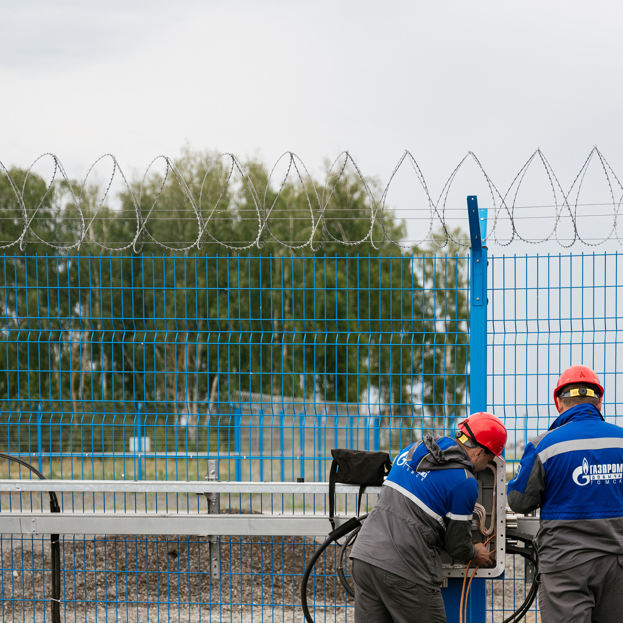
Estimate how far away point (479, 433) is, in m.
9.29
